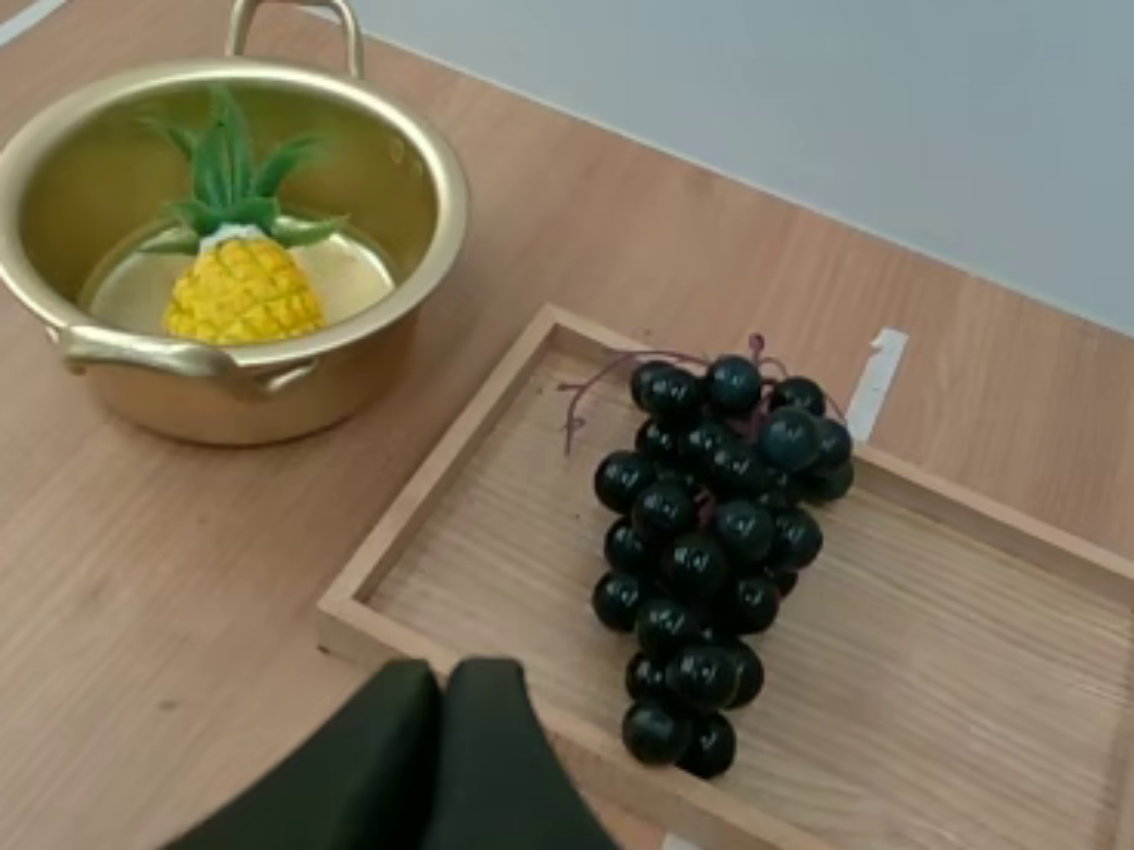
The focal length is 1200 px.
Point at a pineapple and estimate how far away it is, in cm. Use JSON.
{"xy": [241, 269], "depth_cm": 41.8}
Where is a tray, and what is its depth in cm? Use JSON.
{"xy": [1040, 700], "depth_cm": 39.9}
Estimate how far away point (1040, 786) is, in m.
0.379
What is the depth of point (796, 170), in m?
0.562
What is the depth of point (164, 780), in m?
0.353
